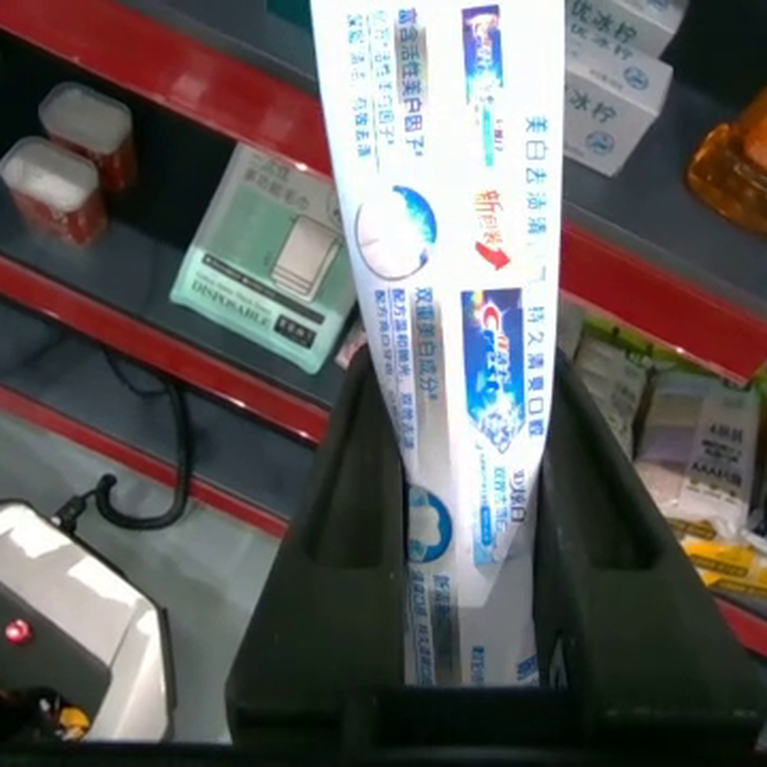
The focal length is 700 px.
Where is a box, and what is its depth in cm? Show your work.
Pixel: (616, 84)
Opposite edges: (592, 166), (619, 57)
Size in the image = sqrt((619 - 592)^2 + (166 - 57)^2) = 112 px
Actual size ≈ 5.5 cm
Depth = focal length * actual size / size in the image = 700 * 5.5 / 112 = 34.4 cm
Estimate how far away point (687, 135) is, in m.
0.409
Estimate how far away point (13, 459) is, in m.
1.124
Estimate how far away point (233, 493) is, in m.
1.102
